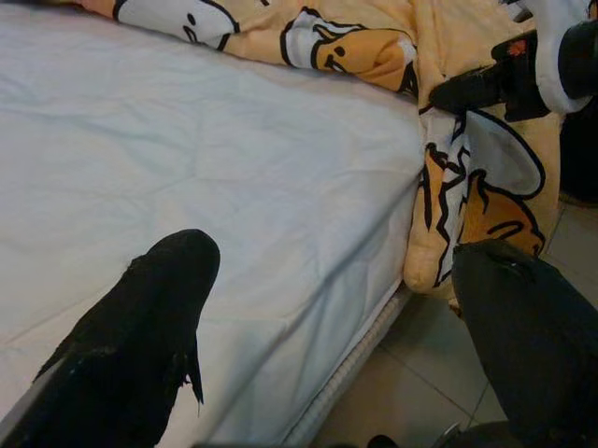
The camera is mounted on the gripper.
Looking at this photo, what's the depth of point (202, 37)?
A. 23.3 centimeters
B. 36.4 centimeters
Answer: B
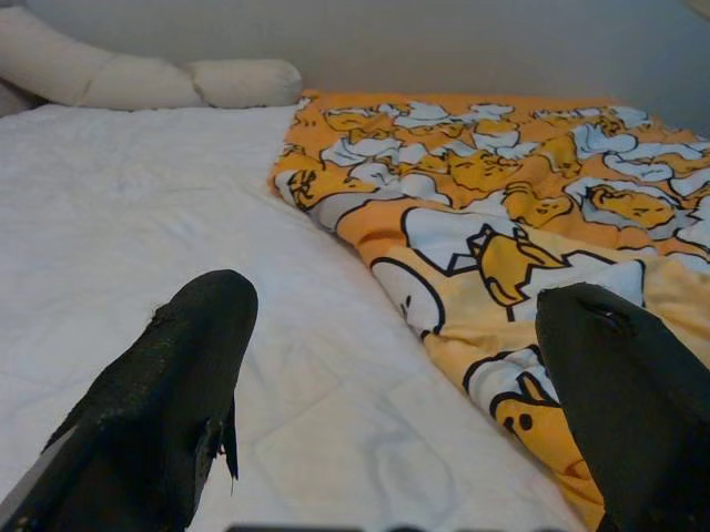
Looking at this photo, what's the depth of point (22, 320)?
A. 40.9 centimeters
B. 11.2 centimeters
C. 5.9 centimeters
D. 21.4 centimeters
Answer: A
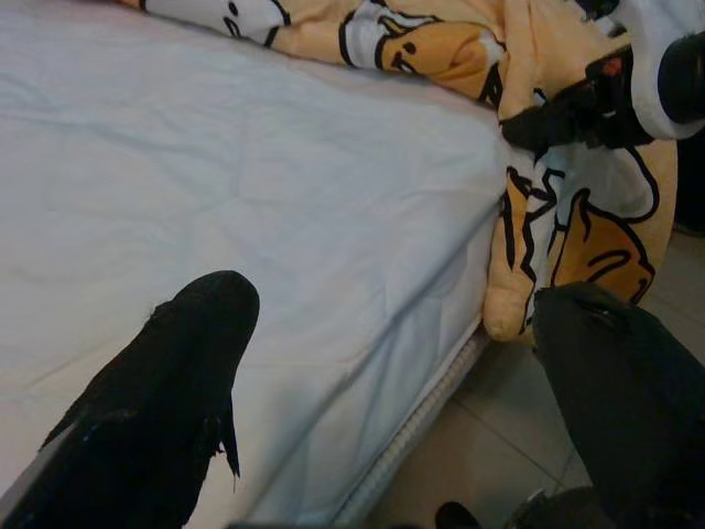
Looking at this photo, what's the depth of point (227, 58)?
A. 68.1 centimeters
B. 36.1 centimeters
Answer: B
